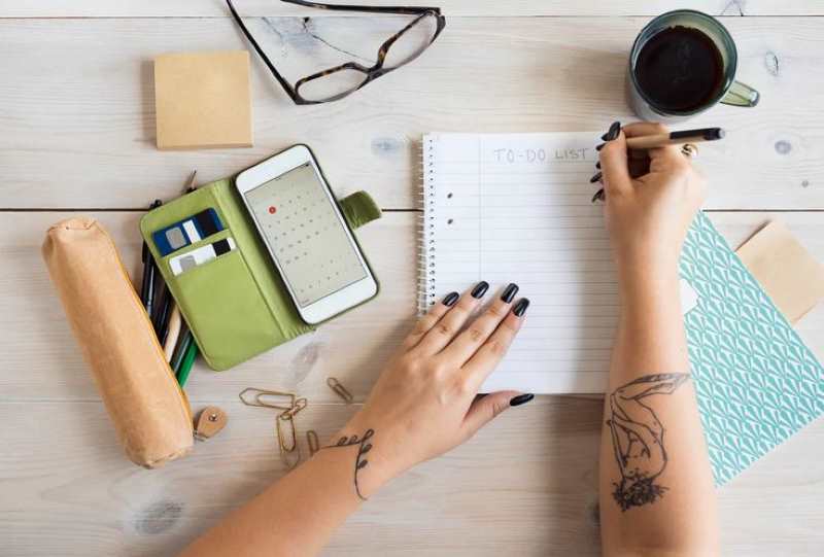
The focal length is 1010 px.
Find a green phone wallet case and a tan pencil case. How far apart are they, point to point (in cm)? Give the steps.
Green phone wallet case: pixel (235, 278), depth ≈ 84.5 cm
Tan pencil case: pixel (118, 343), depth ≈ 81.3 cm
Offset in the image plane ≈ 10.3 cm
Depth offset = 84.5 - 81.3 = 3.2 cm
Distance = sqrt(offset in the image plane^2 + depth offset^2) = sqrt(10.3^2 + 3.2^2) = 10.8 cm
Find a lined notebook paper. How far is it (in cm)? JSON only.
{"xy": [525, 247], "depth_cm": 85.5}
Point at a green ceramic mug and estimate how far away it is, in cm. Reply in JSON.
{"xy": [684, 68], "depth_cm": 81.5}
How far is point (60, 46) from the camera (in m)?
0.865
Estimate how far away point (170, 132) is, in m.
0.850
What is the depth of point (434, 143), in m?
0.858
